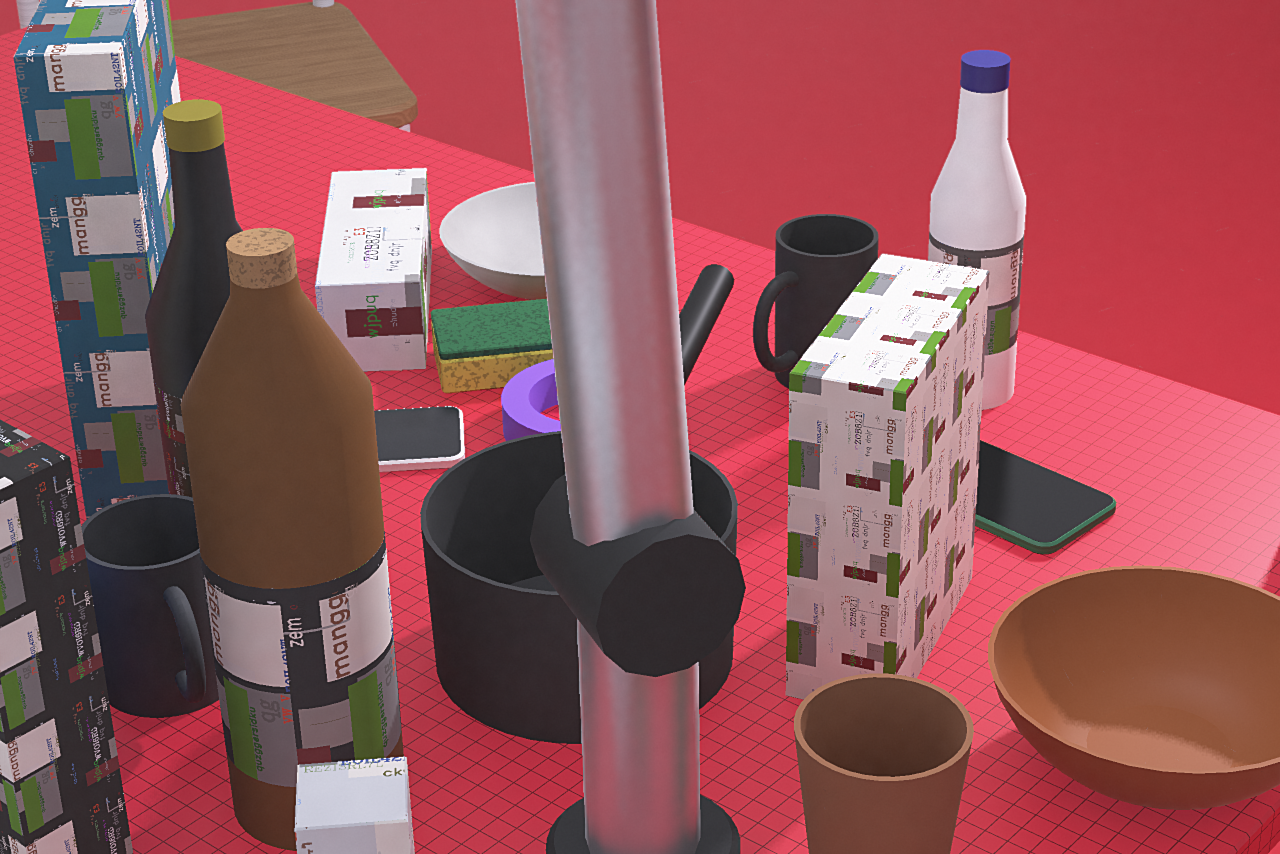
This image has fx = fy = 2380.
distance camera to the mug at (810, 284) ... 1.536 meters
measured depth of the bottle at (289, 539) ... 1.089 meters
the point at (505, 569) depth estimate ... 1.370 meters
